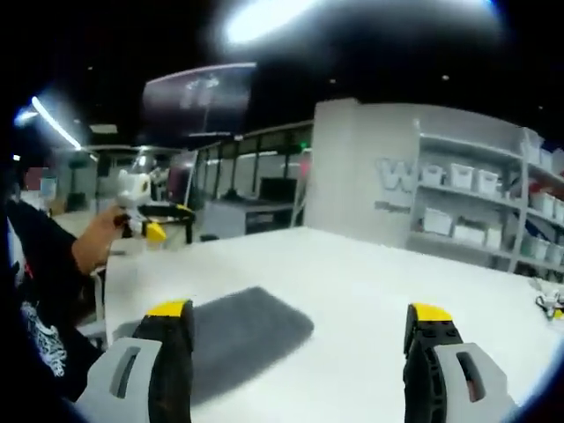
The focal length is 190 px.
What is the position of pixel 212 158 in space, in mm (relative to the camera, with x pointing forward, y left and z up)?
(5555, 2696, 2034)

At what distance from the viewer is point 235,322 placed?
28.9 cm

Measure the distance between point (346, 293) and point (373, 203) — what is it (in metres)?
2.539

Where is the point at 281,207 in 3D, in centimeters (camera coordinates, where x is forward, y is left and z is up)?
(296.8, 20.0, 19.0)

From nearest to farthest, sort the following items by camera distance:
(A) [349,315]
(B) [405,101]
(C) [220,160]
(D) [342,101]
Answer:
(A) [349,315], (B) [405,101], (D) [342,101], (C) [220,160]

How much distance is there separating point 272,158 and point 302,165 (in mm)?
1614

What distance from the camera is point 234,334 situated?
0.850 feet

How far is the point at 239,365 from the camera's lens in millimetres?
200

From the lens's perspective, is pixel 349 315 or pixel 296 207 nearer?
pixel 349 315

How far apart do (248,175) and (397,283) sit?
4864 millimetres

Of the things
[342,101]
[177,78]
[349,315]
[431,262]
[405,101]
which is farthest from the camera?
[342,101]

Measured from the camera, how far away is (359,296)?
0.456 metres

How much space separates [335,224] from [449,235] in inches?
69.43

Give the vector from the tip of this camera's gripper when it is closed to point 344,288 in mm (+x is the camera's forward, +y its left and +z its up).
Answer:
(370, -131, -142)

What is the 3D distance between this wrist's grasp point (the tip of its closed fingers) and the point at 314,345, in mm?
227

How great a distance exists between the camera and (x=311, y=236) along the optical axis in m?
1.067

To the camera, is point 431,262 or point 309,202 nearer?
point 431,262

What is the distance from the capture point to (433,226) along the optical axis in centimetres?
185.1

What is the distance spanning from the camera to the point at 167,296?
1.110 ft

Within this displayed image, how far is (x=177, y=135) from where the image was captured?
23.90 inches

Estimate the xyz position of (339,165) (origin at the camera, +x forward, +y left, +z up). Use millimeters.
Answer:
(2788, -712, 850)

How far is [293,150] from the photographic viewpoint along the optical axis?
4040 mm

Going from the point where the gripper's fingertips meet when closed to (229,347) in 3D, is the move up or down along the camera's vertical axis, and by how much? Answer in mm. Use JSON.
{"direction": "down", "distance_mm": 144}

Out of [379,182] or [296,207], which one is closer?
[379,182]

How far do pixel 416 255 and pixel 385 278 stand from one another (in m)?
0.440

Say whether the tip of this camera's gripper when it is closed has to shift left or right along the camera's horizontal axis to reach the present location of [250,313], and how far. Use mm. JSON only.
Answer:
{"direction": "left", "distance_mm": 95}

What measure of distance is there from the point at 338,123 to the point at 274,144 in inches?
81.71
